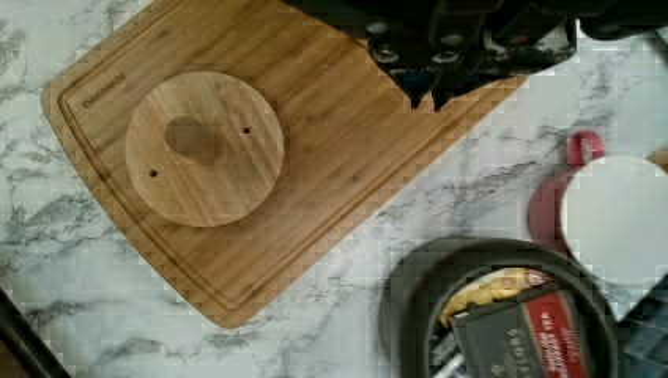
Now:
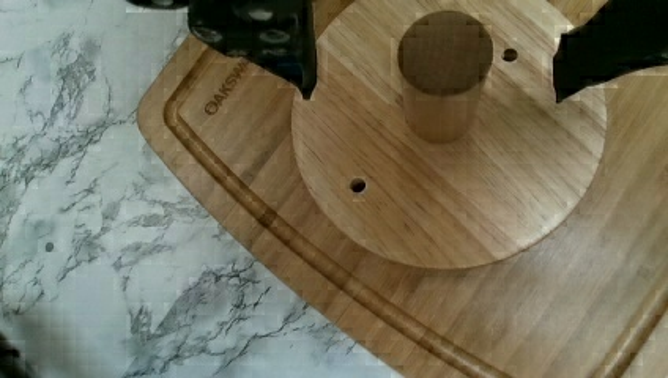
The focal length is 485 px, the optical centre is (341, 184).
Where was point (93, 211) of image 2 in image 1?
[0, 142]
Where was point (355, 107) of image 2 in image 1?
[163, 133]
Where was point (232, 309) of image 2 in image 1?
[75, 220]
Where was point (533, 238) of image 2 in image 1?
[229, 220]
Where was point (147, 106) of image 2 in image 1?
[49, 90]
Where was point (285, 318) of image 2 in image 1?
[105, 232]
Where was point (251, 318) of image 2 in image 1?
[85, 227]
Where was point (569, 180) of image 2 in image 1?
[253, 197]
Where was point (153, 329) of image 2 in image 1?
[25, 220]
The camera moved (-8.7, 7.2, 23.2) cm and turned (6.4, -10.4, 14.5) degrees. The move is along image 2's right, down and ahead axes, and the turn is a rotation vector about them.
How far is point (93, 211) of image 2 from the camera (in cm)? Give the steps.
In image 1: (0, 142)
Lens distortion: small
With the camera's turn undone = (0, 142) rotated by (-6.4, 10.4, -14.5) degrees = (122, 265)
Disparity in y = 265 − 211 = 54 px
Pixels from centre = 265 − 184 = 81 px
Depth = (focal length × move down − pixels from centre × move ahead) ÷ disparity = (485 × 7.2 − 81 × 23.2) ÷ 54 = (3492 − 1879.2) ÷ 54 = 1612.8 ÷ 54 = 29.9 cm
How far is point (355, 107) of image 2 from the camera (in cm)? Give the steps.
In image 1: (163, 133)
Lens distortion: small
With the camera's turn undone = (163, 133) rotated by (-6.4, 10.4, -14.5) degrees = (257, 221)
Disparity in y = 221 − 107 = 114 px
Pixels from centre = 221 − 184 = 37 px
Depth = (focal length × move down − pixels from centre × move ahead) ÷ disparity = (485 × 7.2 − 37 × 23.2) ÷ 114 = (3492 − 858.4) ÷ 114 = 2633.6 ÷ 114 = 23.1 cm
